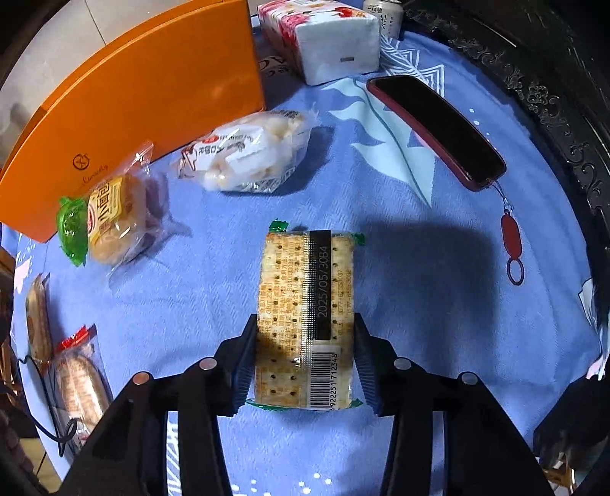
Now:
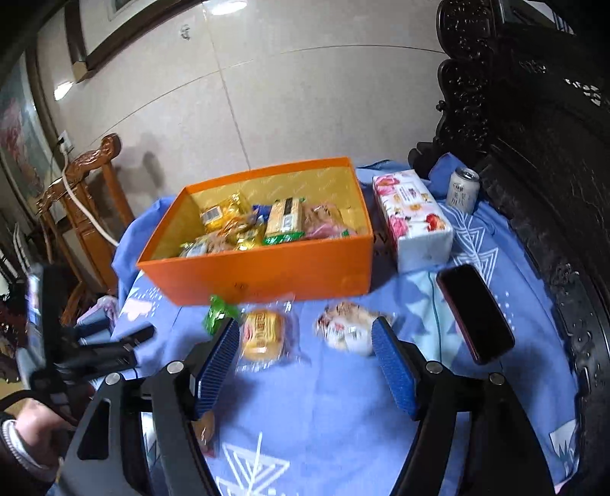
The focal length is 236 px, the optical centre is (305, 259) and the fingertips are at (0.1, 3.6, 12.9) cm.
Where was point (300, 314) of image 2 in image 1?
[168, 169]
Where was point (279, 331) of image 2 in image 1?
[128, 196]
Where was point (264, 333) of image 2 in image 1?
[107, 209]
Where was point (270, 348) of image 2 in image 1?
[120, 229]
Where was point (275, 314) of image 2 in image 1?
[124, 176]
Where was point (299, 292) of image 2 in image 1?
[159, 137]
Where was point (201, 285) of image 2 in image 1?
[43, 189]
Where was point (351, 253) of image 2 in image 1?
[215, 34]
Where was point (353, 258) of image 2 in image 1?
[220, 43]
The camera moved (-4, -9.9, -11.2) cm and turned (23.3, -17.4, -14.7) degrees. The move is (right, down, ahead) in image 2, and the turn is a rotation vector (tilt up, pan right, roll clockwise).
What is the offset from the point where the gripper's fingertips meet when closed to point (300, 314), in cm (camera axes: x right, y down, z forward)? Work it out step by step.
Same point in image 1: (168, 169)
Lens distortion: too large to triangulate
Depth ~ 33.1 cm
Right of the camera = (x - centre x) * depth / focal length = (300 - 305) * 33.1 / 236 = -0.7 cm
Down from the camera = (y - centre y) * depth / focal length = (314 - 259) * 33.1 / 236 = 7.7 cm
From the fingertips = (right, down, depth) - fingertips = (-0.7, 7.7, 33.1) - (0.1, 3.6, 12.9) = (-0.8, 4.1, 20.2) cm
Between the fingers? no
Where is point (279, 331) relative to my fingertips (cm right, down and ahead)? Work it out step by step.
Same point in image 1: (128, 196)
Lens distortion: too large to triangulate
Depth ~ 28.3 cm
Right of the camera ~ -3.3 cm
Down from the camera ~ 9.0 cm
From the fingertips = (right, down, depth) - fingertips = (-3.3, 9.0, 28.3) - (0.1, 3.6, 12.9) = (-3.4, 5.4, 15.4) cm
Between the fingers? no
